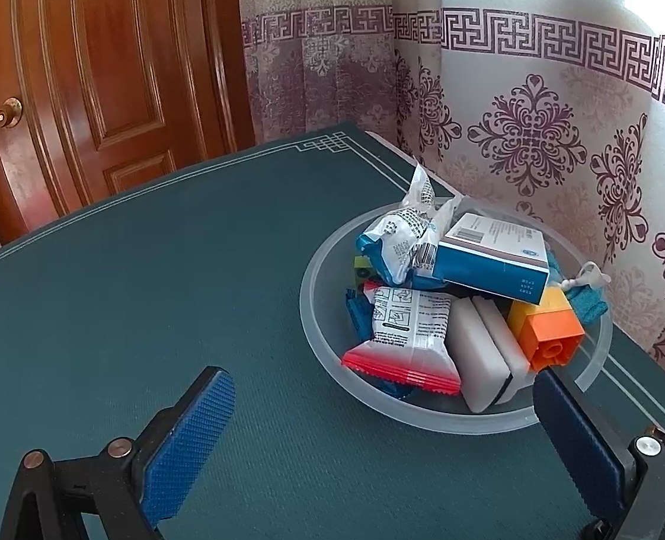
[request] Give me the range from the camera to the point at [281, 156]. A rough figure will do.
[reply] About 0.52 m.
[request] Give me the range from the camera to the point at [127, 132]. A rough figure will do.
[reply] About 0.75 m.
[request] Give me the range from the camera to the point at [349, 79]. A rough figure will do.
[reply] About 0.53 m.
